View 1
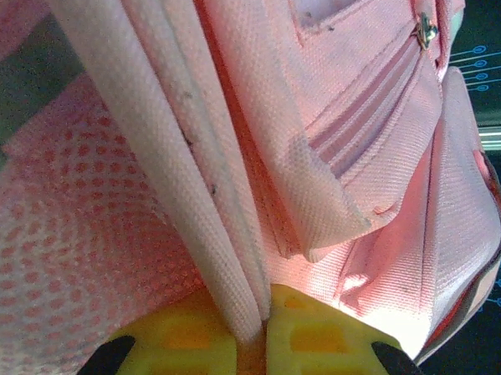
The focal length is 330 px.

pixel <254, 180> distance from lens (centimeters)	8.4
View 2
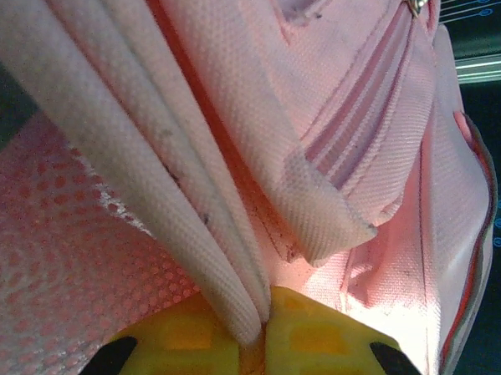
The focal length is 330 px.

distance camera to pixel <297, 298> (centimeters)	8.2
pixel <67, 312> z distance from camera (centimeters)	7.2
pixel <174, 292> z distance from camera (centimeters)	7.9
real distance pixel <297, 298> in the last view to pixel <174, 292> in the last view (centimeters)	3.1
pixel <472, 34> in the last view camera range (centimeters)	58.5
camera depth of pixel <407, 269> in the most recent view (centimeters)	13.6
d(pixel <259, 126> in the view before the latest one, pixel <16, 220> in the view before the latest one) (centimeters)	5.5
